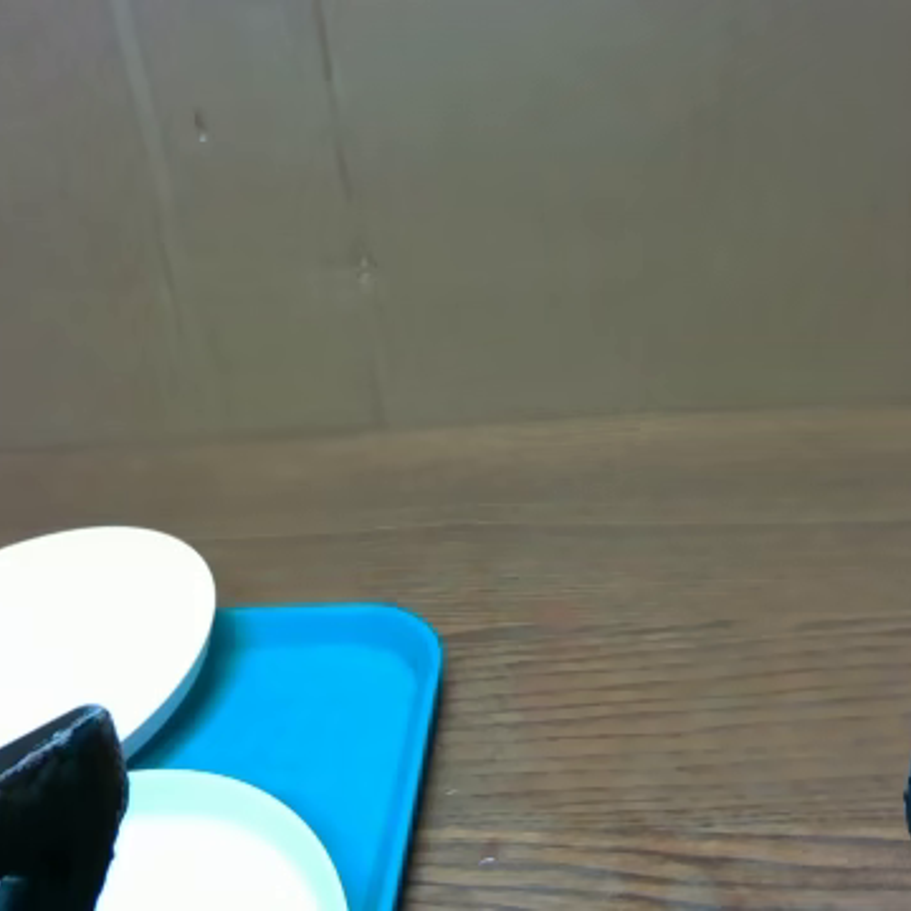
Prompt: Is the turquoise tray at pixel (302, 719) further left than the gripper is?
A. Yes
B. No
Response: A. Yes

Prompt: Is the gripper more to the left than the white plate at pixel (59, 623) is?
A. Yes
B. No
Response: B. No

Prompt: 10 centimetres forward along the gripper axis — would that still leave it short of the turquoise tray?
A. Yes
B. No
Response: A. Yes

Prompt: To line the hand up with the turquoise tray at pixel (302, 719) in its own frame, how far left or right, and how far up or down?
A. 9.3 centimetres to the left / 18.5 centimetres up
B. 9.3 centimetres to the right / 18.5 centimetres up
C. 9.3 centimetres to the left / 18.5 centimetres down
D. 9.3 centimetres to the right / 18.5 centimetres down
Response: C. 9.3 centimetres to the left / 18.5 centimetres down

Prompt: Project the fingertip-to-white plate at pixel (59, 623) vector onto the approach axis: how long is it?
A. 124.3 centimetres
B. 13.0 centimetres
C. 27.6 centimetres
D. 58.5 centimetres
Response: C. 27.6 centimetres

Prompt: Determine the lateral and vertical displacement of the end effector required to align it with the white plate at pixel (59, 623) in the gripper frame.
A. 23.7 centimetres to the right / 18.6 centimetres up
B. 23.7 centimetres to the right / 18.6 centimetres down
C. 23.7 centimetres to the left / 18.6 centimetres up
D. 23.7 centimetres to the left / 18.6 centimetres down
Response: D. 23.7 centimetres to the left / 18.6 centimetres down

